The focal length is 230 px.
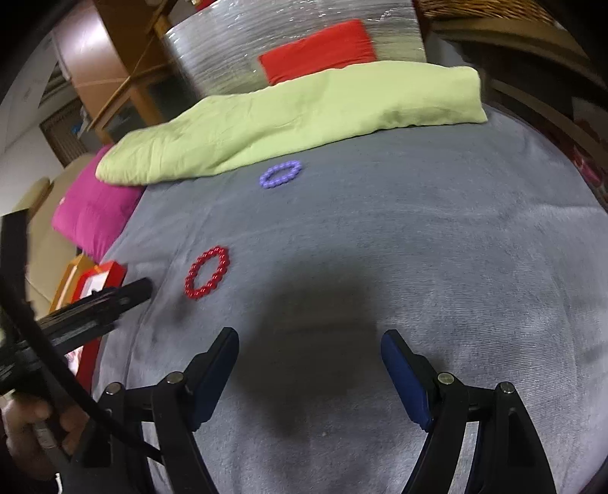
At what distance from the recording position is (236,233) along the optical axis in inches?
10.34

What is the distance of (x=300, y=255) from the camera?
20.9 centimetres

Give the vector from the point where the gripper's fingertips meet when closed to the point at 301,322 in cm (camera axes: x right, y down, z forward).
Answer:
(-0.6, 0.4, 4.1)

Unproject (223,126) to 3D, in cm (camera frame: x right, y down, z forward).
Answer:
(-15.6, -25.9, 35.3)

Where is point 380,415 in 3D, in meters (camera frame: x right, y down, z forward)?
(0.043, 0.088, 0.114)

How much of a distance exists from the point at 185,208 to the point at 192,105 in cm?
83.3

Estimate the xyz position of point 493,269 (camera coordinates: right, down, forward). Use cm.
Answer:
(14.5, 0.1, 14.1)

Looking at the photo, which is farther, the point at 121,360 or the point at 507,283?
the point at 121,360

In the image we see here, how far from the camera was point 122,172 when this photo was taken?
39.3cm

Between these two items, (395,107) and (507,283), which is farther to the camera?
(395,107)

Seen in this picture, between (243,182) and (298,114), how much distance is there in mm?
154

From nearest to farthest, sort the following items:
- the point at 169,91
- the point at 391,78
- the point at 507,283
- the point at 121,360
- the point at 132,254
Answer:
the point at 507,283
the point at 121,360
the point at 391,78
the point at 132,254
the point at 169,91

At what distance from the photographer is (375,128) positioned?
0.306 meters

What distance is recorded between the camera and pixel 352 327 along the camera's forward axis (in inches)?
6.10

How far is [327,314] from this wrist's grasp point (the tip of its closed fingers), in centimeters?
4.0

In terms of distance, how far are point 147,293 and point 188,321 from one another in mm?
58

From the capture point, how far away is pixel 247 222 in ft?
0.882

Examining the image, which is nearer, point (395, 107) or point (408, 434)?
point (408, 434)

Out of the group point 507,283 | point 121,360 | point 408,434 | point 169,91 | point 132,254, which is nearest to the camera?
point 408,434

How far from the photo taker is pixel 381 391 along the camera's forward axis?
12.3cm

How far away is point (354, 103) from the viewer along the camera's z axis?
0.992 ft

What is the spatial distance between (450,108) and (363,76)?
15.9cm

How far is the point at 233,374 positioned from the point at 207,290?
3.75 inches

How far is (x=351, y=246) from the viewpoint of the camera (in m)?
0.197

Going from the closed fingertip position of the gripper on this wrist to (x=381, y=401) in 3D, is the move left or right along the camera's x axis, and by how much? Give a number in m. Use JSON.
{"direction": "right", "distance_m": 0.043}

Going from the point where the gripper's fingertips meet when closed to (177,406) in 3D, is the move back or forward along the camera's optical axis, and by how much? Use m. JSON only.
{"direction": "back", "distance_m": 0.073}

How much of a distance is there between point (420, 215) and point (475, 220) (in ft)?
0.180
